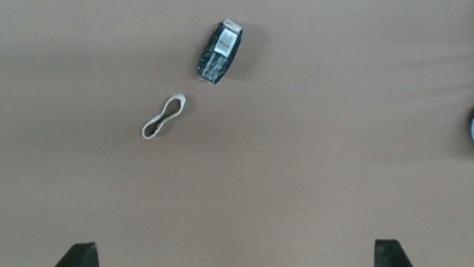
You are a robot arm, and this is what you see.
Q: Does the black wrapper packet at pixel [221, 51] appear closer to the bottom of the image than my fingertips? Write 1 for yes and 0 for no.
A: 0.
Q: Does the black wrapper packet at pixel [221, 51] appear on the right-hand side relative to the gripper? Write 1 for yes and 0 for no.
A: 0
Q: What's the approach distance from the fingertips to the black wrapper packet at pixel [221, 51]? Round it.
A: The black wrapper packet at pixel [221, 51] is 16 inches ahead.
